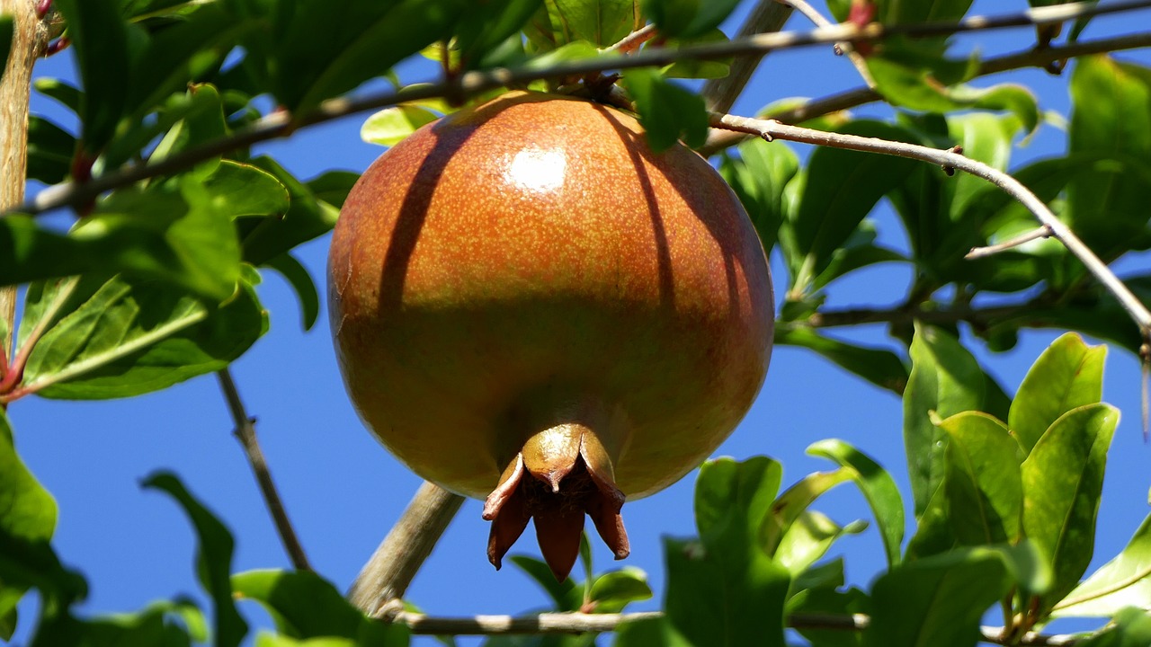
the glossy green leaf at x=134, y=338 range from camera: 41cm
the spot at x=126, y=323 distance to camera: 41cm
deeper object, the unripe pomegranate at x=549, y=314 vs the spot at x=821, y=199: the spot at x=821, y=199
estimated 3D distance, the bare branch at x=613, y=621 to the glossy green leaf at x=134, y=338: 12cm
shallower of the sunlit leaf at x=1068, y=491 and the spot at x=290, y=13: the spot at x=290, y=13
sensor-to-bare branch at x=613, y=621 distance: 37cm
